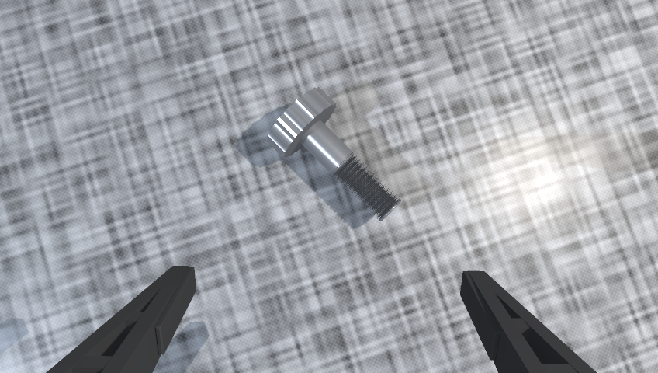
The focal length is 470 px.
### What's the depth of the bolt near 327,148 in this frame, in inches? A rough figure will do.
9 in

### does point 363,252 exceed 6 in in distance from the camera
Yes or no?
yes

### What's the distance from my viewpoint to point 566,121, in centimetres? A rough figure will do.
27 cm

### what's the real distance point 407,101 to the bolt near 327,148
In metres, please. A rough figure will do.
0.06 m

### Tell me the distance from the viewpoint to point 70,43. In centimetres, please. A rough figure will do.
26 cm

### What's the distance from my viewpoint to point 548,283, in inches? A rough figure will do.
10 in

